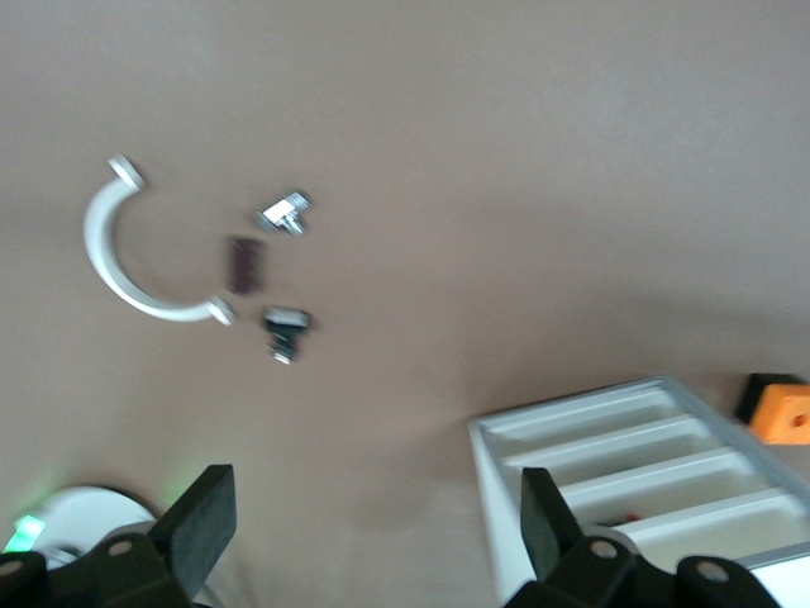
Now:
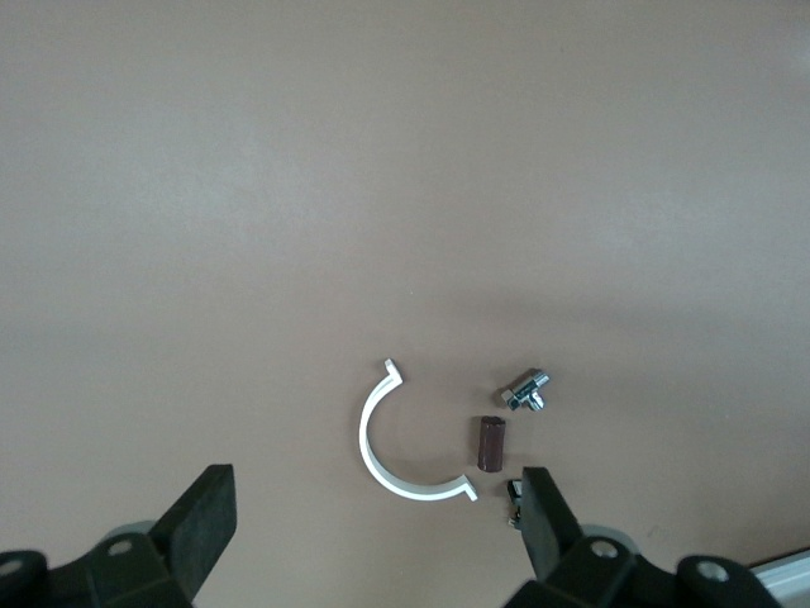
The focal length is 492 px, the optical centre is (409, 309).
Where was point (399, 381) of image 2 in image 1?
[136, 186]
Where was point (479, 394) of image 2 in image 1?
[232, 210]
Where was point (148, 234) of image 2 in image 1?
out of view
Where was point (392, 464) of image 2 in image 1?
[137, 277]
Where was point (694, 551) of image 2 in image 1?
[456, 394]
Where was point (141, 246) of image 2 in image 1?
out of view
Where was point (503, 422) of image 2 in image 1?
[259, 245]
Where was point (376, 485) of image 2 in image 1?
[118, 299]
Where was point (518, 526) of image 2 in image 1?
[275, 354]
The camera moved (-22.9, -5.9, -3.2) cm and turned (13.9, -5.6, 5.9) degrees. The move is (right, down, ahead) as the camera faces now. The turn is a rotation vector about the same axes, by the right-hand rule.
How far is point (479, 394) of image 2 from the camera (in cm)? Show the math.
In image 1: (232, 210)
Lens distortion: small
With the camera's turn undone = (232, 210) rotated by (-13.9, 5.6, -5.9) degrees = (284, 347)
Parallax in x = 284 - 479 = -195 px
Pixels from centre = 284 - 409 = -125 px
Depth = (focal length * move right - pixels from centre * move ahead) / parallax = (492 * (-22.9) - (-125) * (-3.2)) / (-195) = (-11266.8 - 400) / (-195) = -11666.8 / (-195) = 59.8 cm
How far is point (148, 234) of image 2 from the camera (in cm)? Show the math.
In image 1: out of view, so can't triangulate
Depth ~ 55.3 cm
